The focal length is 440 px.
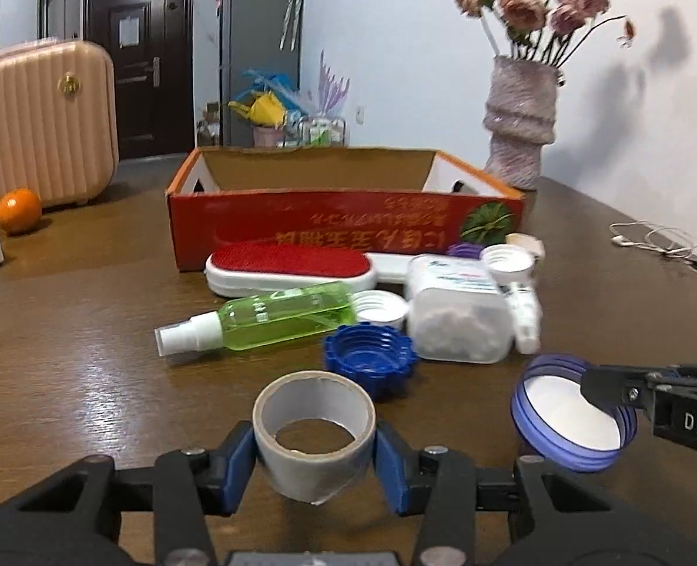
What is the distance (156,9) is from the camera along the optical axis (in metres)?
3.681

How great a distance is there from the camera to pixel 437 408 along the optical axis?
240 mm

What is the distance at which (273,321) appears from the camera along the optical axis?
26.7 cm

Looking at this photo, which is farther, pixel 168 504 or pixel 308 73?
pixel 308 73

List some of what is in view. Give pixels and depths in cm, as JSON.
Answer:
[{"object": "grey tape roll", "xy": [312, 431], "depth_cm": 21.7}, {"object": "red lint brush", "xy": [290, 266], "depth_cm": 32.4}, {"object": "dark blue cap", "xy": [369, 352], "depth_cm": 26.8}, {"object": "green spray bottle", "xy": [259, 322], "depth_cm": 26.3}, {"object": "white plastic container", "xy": [456, 314], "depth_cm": 26.6}, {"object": "open red cardboard box", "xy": [348, 220], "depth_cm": 37.8}]

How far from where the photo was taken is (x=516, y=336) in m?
0.283

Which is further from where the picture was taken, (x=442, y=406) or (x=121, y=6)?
(x=121, y=6)

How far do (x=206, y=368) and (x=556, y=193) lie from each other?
2.495 ft

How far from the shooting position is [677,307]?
0.389 meters

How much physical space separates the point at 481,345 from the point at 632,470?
0.126 meters

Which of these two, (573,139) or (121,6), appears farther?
(121,6)

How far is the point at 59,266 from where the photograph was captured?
370mm

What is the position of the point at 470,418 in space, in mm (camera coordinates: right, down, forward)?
(70, 75, 233)

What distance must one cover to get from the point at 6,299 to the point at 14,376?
0.130 metres

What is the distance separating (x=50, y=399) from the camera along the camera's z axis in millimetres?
213

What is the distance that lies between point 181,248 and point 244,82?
9.488 ft

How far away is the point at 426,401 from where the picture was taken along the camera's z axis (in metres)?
0.244

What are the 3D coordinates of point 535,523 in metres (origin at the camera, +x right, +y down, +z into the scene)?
(0.034, 0.041, 0.064)
